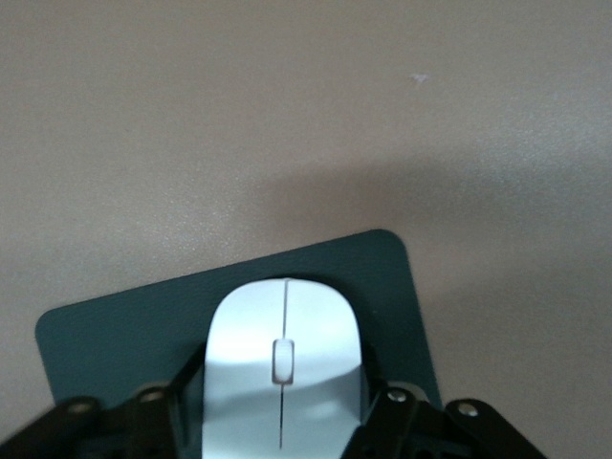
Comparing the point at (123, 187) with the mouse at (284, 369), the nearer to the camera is the mouse at (284, 369).
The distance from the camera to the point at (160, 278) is 6 inches.
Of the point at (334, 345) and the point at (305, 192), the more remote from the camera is the point at (305, 192).
